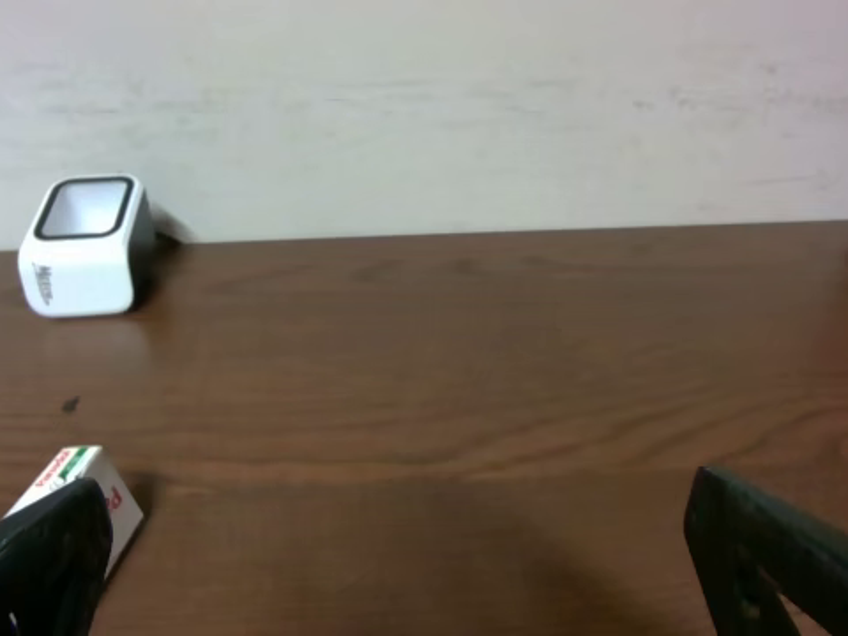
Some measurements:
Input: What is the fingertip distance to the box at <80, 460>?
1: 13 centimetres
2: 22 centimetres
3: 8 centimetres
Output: 2
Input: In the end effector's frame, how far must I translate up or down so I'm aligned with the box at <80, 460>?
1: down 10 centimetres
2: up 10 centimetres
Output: 1
